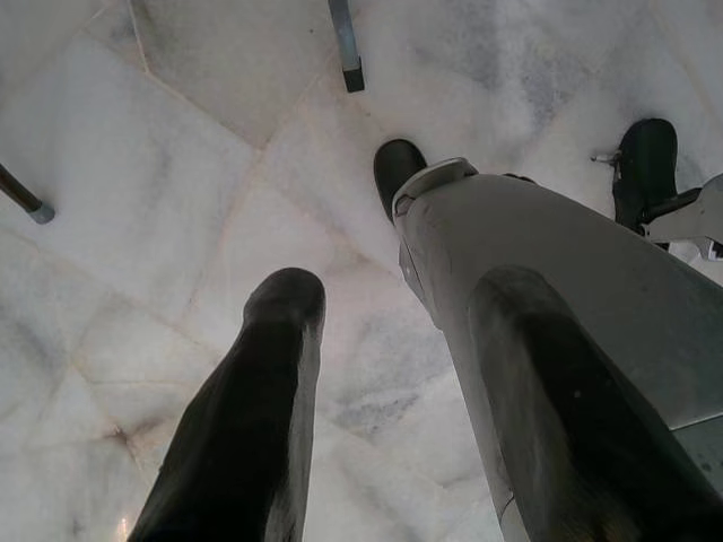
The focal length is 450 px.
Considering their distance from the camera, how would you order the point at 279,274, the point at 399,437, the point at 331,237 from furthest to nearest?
the point at 399,437 > the point at 331,237 > the point at 279,274

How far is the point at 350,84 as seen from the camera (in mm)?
539

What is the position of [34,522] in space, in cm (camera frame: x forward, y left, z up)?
(75.1, 55.1, -41.2)

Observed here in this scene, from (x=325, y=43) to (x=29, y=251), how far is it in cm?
48.8

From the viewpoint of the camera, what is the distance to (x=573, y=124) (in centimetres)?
56.1

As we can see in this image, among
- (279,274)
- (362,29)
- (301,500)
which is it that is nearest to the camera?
(301,500)

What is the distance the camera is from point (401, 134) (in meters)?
0.57

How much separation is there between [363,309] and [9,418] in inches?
22.78

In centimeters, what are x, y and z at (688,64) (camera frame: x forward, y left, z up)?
(53.9, -39.2, 25.5)

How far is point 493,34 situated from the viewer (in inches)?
20.88

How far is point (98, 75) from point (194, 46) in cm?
12.5

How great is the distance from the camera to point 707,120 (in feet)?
1.83

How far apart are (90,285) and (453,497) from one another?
2.093ft

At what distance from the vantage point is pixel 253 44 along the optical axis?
0.53 metres

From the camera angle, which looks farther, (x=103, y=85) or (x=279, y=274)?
(x=103, y=85)

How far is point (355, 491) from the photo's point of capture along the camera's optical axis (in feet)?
2.38

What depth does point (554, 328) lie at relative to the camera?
2.93 inches

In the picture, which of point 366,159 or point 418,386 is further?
point 418,386

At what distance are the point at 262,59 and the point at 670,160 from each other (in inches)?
20.21

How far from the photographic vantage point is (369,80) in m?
0.55

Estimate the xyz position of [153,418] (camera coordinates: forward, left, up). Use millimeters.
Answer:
(693, 324, -220)

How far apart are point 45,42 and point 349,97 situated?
369 millimetres

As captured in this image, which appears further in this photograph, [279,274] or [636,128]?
[636,128]
